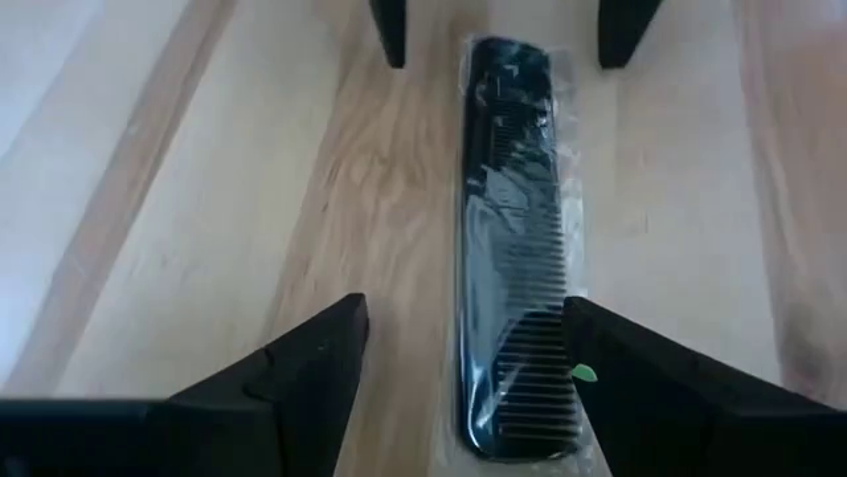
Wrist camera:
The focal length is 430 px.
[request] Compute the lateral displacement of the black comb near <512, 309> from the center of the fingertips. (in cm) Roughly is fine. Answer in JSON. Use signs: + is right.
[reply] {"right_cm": 1}
